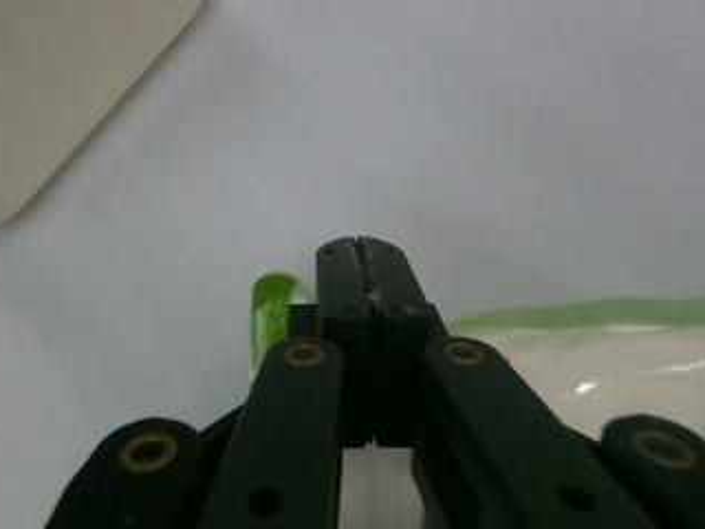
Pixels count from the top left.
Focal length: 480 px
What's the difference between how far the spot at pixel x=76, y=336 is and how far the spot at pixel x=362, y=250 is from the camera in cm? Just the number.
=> 4.2
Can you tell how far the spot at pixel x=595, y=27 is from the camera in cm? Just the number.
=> 14.7
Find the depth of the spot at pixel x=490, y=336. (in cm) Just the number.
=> 12.5
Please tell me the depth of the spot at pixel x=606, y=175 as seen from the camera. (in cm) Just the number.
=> 13.3
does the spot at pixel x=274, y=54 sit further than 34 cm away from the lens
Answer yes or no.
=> no
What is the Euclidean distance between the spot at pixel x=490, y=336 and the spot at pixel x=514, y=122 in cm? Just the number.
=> 6.3
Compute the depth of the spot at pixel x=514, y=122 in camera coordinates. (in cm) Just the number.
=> 14.2
